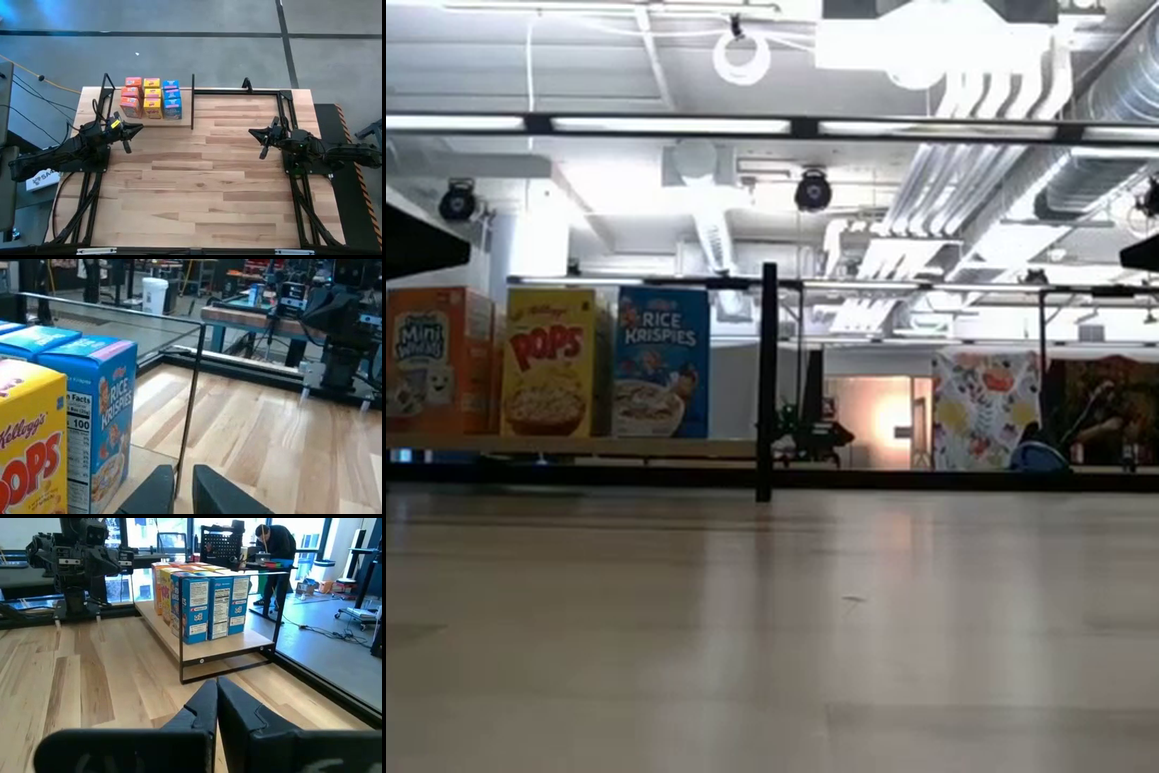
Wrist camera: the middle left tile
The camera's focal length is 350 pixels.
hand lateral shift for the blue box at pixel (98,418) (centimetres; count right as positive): -4.6
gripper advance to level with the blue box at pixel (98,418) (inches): 4.5
